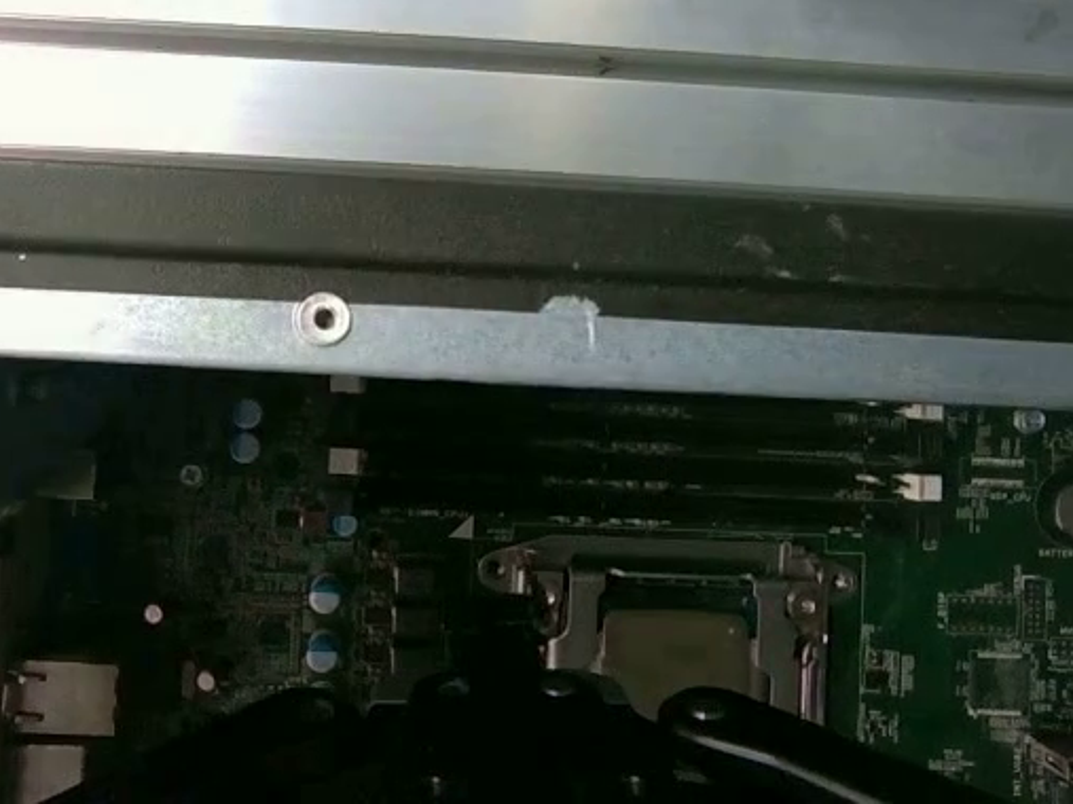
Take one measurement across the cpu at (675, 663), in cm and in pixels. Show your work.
Actual size ~ 4.1 cm
Opposite edges: (597, 663), (752, 663)
Size in pixels = 752 - 597 = 155 px
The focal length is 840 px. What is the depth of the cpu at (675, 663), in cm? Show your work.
Depth = focal length * actual size / size in pixels = 840 * 4.1 / 155 = 22.2 cm
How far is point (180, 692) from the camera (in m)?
0.22
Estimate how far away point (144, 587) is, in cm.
22.2
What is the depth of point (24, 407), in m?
0.14
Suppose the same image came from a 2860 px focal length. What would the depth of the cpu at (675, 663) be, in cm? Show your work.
Depth = focal length * actual size / size in pixels = 2860 * 4.1 / 155 = 75.7 cm
